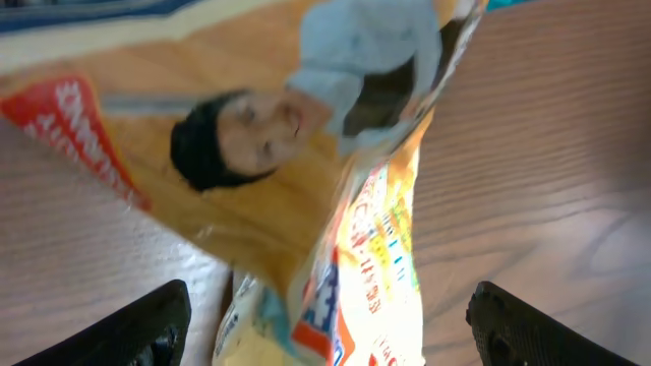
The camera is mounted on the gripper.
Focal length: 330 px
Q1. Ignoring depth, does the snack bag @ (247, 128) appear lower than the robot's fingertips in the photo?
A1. No.

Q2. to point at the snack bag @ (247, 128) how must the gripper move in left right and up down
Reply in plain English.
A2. 0.5 in left and 2.1 in up in the end effector's frame.

